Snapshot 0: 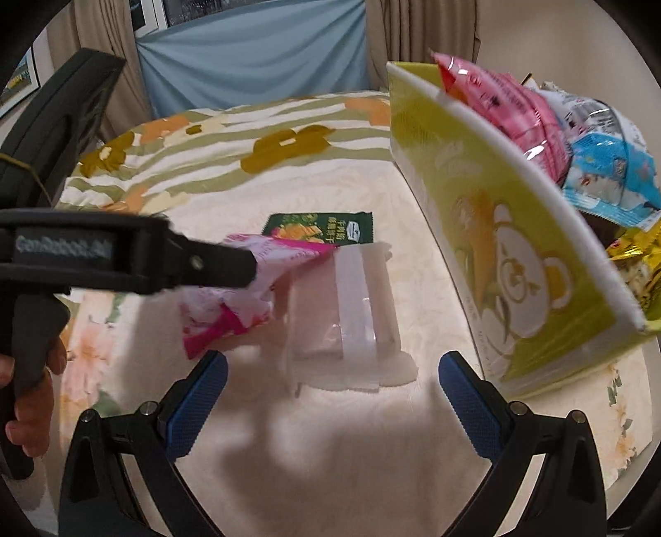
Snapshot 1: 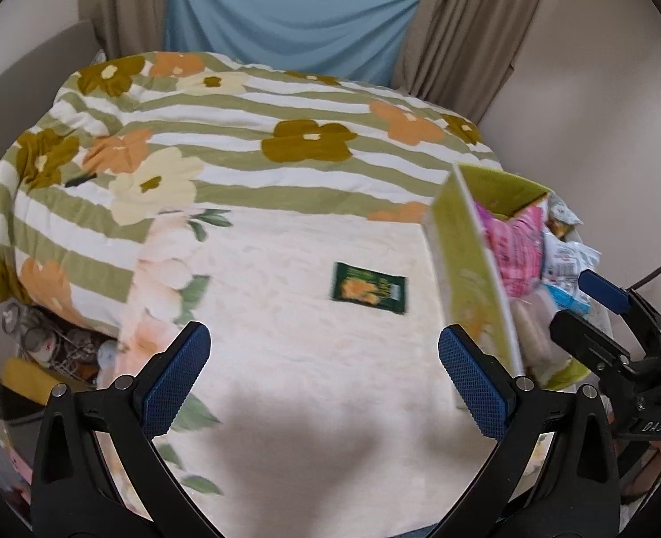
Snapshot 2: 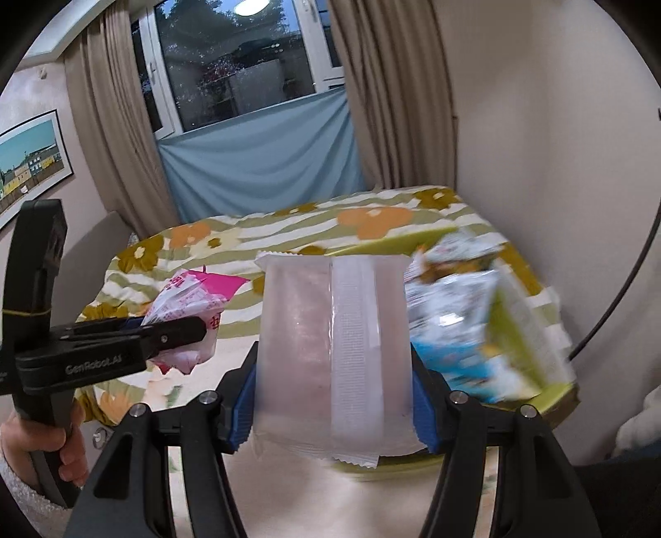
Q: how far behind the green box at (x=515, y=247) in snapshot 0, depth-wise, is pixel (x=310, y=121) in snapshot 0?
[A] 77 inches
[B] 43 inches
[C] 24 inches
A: C
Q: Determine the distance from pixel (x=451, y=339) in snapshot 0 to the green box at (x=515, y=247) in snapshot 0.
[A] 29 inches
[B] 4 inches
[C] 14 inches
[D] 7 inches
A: B
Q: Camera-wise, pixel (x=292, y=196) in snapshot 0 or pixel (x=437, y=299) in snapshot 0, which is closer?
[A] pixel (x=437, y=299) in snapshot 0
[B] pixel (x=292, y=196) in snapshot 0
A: A
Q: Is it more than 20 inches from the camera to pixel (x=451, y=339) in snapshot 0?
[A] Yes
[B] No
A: B
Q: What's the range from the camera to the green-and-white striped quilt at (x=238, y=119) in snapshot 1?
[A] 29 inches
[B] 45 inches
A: A
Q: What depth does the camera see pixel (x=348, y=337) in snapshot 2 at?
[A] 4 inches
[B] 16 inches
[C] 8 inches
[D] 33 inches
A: A
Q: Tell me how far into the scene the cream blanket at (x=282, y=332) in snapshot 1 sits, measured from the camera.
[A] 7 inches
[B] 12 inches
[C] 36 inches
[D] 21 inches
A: B
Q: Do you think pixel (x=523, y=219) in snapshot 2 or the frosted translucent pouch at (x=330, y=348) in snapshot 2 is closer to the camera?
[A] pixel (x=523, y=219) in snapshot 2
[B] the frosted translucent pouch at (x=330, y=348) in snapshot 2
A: B
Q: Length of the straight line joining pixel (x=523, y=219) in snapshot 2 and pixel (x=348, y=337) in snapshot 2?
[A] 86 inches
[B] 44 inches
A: B
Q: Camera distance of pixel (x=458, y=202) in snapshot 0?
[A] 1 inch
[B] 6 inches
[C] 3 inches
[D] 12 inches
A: B
